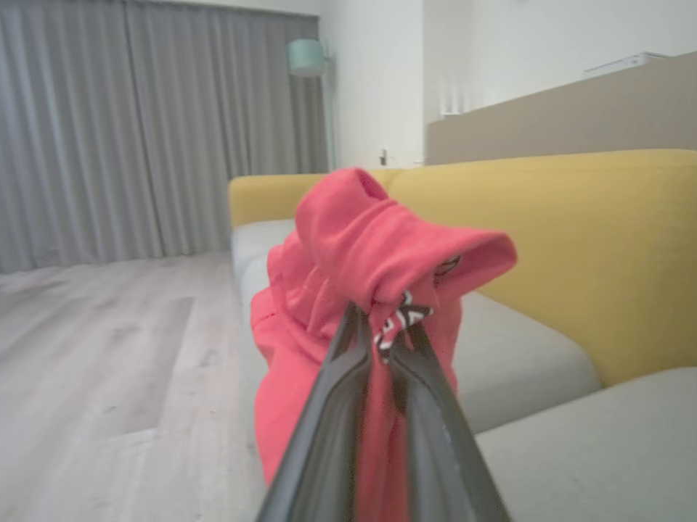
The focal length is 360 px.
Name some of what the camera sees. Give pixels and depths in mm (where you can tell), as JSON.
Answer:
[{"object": "garment", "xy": [364, 246]}, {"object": "yellow backrest", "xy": [602, 246], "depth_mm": 599}]

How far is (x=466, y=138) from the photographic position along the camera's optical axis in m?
1.449

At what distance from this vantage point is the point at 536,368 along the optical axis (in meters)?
0.536

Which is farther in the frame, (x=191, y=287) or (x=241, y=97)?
(x=241, y=97)

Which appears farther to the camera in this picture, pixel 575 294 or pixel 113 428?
pixel 113 428

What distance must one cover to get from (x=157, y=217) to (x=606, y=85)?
10.994ft

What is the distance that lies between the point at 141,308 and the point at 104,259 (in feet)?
5.336

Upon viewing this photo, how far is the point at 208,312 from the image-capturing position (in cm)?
184.3

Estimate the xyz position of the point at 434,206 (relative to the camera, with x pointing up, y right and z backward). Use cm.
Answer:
(17.8, 28.5, -116.3)

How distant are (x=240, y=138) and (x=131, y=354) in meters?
2.422

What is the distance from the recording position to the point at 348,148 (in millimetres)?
2901

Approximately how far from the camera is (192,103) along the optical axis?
318.0cm

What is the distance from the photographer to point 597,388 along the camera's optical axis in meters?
0.578

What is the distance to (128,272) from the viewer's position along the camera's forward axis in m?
2.807

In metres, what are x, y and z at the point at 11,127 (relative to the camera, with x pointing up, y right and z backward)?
(1.035, -2.594, -2.865)

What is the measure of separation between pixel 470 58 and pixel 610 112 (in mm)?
1084

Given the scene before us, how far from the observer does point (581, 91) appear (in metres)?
0.933

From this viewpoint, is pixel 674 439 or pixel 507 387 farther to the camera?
pixel 507 387
